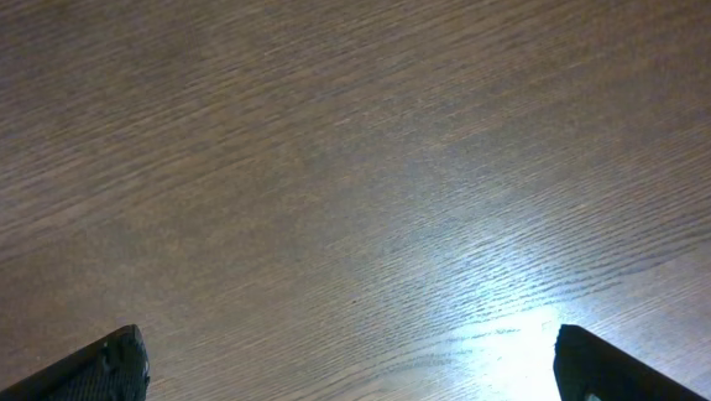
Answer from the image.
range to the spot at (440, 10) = 22 centimetres
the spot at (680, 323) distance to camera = 29 centimetres
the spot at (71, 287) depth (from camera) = 21 centimetres
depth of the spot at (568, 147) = 25 centimetres
